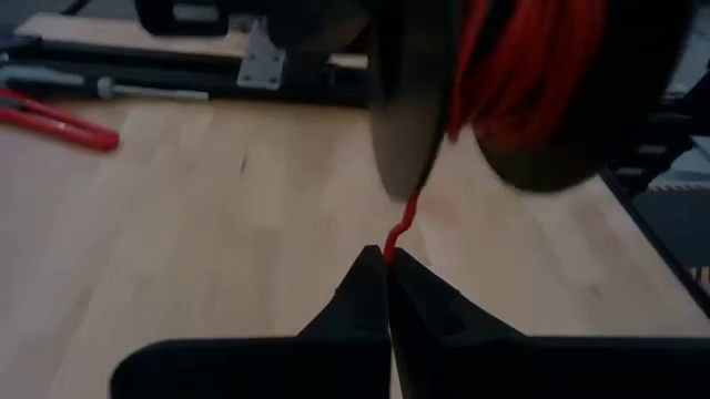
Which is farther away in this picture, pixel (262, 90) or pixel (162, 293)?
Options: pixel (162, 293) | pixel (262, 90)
pixel (262, 90)
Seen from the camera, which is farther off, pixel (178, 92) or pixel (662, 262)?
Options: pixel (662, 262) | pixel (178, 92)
pixel (178, 92)
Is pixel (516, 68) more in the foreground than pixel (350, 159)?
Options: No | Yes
Yes
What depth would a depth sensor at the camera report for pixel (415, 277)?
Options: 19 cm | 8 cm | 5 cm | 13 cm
8 cm
